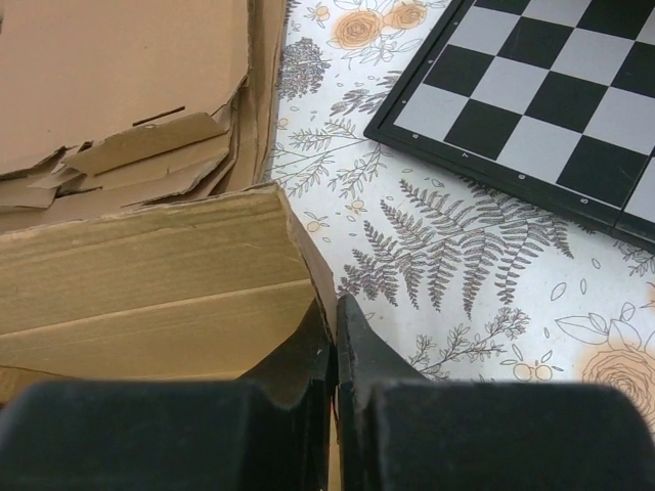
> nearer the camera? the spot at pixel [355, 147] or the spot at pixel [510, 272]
The spot at pixel [510, 272].
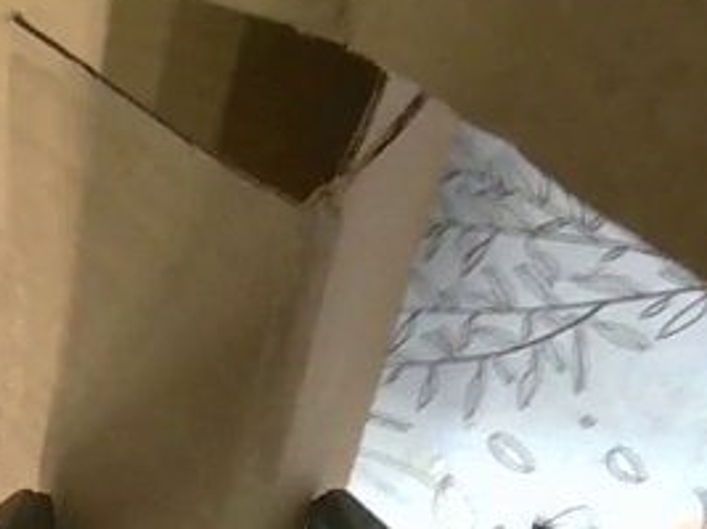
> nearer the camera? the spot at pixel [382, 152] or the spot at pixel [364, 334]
The spot at pixel [382, 152].
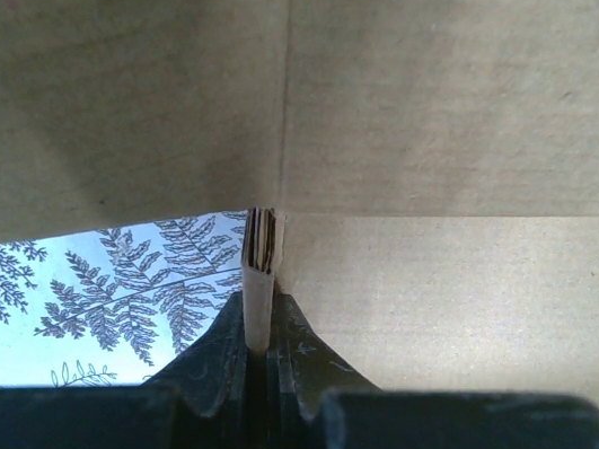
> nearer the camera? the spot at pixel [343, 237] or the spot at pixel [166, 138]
The spot at pixel [166, 138].
